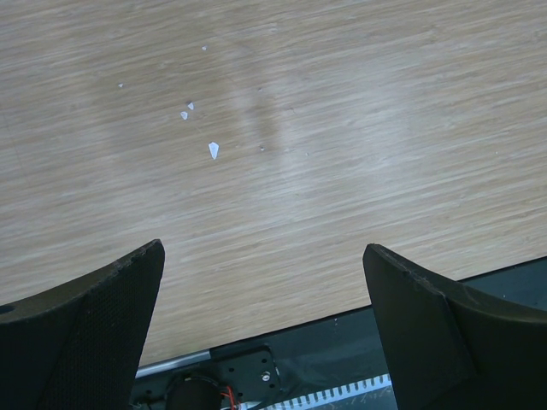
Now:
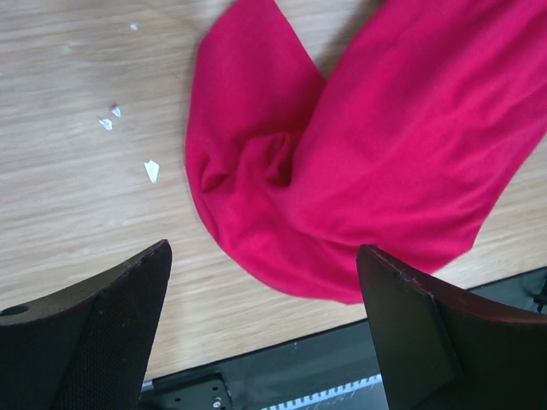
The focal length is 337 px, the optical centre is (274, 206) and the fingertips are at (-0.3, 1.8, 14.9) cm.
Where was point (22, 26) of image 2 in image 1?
[138, 54]
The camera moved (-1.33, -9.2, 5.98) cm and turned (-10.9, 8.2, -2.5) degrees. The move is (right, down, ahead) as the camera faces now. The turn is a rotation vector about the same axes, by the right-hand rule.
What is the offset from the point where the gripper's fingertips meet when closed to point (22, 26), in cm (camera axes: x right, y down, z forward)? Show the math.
Match in image 1: (138, 54)
Lens distortion: small
Corrected for the turn = (138, 54) rotated by (10.9, -8.2, 2.5) degrees = (66, -56)
Parallax in y = -56 − 26 = -82 px
Pixels from centre = -56 − 206 = -262 px
Depth = (focal length × move down − pixels from centre × move ahead) / parallax = (337 × (-9.2) − (-262) × 5.98) / (-82) = (-3100.4 − (-1566.76)) / (-82) = -1533.64 / (-82) = 18.7 cm
Right of the camera ≈ -14.2 cm
Down from the camera ≈ -10.1 cm
From the fingertips = (right, down, depth) − fingertips = (-14.2, -10.1, 18.7) − (-0.3, 1.8, 14.9) = (-13.9, -11.9, 3.8) cm
Between the fingers? no
